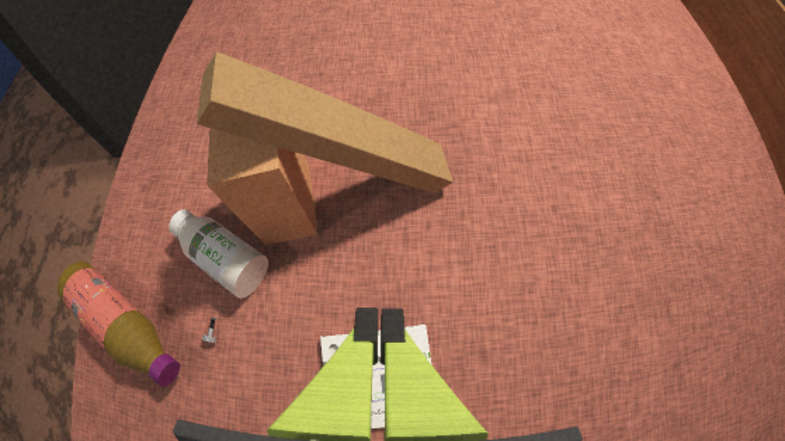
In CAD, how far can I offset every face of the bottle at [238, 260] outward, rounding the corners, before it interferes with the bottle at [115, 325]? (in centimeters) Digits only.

8

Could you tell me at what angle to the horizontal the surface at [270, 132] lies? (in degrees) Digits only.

90

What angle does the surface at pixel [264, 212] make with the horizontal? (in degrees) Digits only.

90

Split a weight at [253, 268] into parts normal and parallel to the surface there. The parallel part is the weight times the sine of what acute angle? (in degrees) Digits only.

89

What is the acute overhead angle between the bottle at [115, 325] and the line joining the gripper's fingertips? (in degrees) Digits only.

26

